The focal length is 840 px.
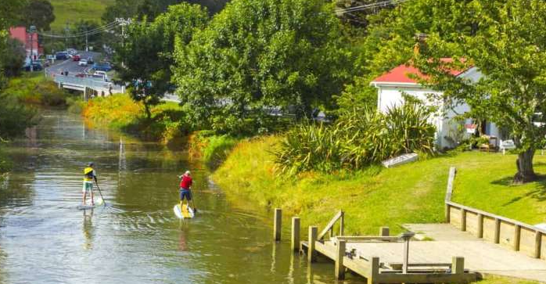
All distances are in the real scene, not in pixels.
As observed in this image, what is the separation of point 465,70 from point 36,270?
1725 centimetres

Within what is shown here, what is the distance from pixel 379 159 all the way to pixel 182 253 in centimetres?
1286

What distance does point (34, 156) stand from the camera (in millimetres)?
53764

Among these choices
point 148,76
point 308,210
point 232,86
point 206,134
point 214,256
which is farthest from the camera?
point 148,76

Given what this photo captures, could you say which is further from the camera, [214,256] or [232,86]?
[232,86]

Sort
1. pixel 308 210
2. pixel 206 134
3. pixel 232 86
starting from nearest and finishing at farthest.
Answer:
pixel 308 210
pixel 232 86
pixel 206 134

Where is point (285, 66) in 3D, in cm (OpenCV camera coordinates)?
(66, -427, 4728)

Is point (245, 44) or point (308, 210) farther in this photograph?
point (245, 44)

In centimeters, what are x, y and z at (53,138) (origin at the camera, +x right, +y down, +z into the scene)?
(-1766, -32, 6617)

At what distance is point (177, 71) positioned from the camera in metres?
54.9

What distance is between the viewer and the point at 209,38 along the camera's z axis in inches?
1967

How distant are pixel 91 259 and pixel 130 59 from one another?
1779 inches

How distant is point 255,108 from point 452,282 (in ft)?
86.7

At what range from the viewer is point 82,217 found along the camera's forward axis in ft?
107

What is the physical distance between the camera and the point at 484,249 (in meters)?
25.6

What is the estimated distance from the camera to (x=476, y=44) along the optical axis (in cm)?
2968

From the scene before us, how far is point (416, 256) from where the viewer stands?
2431cm

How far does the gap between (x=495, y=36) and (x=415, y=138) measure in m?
9.21

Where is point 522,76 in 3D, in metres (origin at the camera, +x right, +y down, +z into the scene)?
(8.31, -2.20, 28.86)

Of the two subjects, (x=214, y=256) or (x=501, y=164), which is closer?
(x=214, y=256)

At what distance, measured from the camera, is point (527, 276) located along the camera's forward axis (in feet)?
72.5

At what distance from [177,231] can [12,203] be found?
29.4 feet

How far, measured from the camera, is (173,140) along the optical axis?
65941 millimetres
